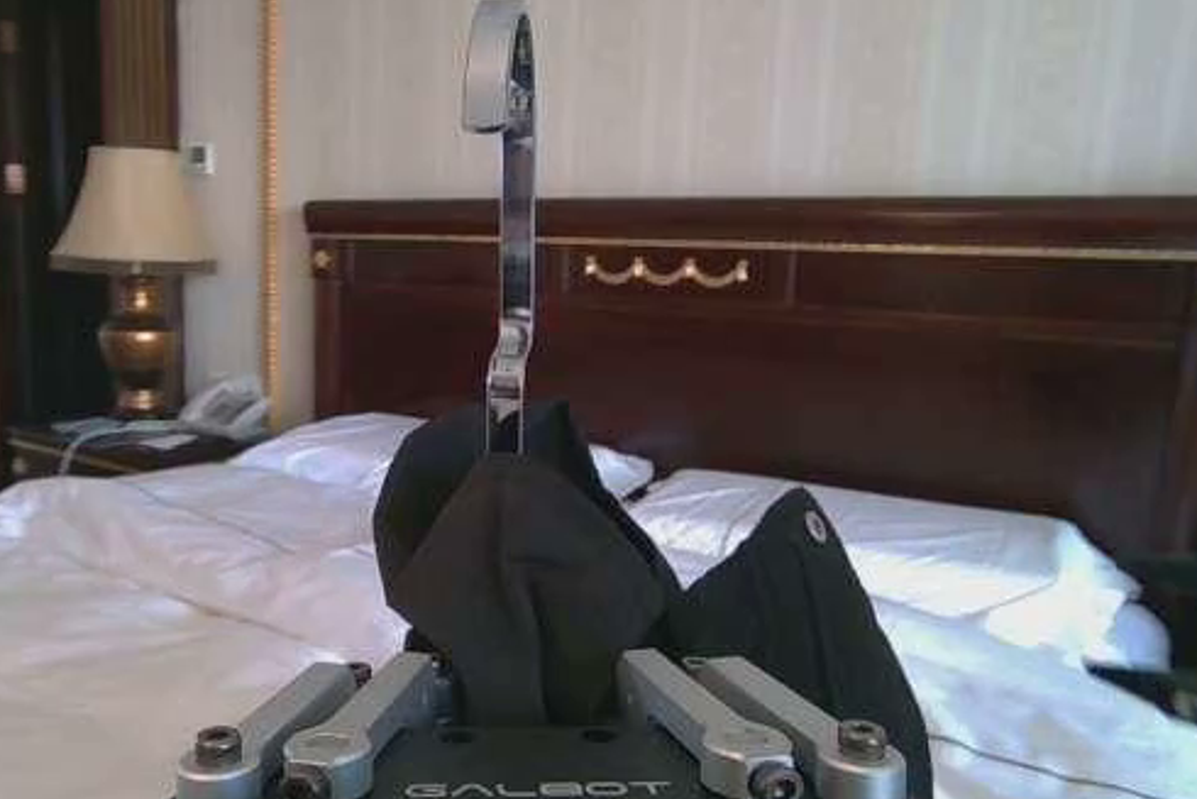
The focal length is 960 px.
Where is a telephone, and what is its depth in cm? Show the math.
Pixel: (233, 409)
Edge pixels: (184, 408), (267, 408)
Span in the image = 267 - 184 = 83 px
Physical span ≈ 21.7 cm
Distance = focal length × physical span / span in the image = 960 × 21.7 / 83 = 251.0 cm
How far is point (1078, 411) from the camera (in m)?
1.583
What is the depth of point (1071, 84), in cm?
157.8
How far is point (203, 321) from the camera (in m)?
2.869
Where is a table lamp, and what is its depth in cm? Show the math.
Pixel: (135, 228)
Edge pixels: (103, 356), (163, 150)
Span in the image = √((163 - 103)² + (356 - 150)²) = 215 px
Physical span ≈ 58.4 cm
Distance = focal length × physical span / span in the image = 960 × 58.4 / 215 = 260.8 cm
